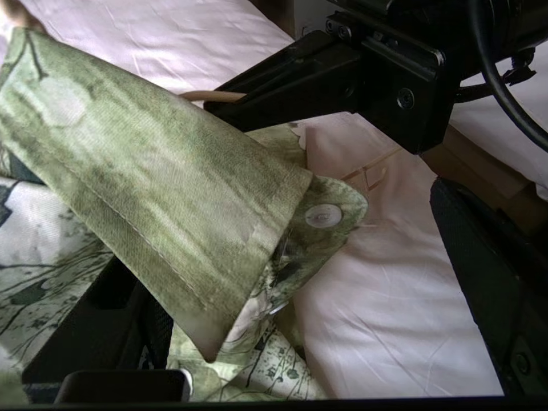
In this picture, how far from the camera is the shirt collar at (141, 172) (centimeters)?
The depth is 11.1 cm.
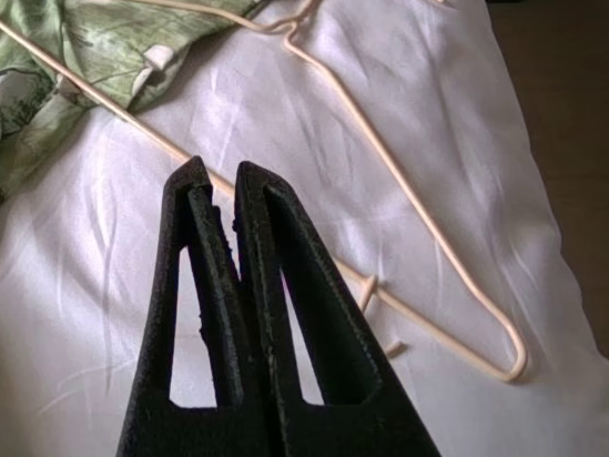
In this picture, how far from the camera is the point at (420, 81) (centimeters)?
The depth is 42.0 cm.
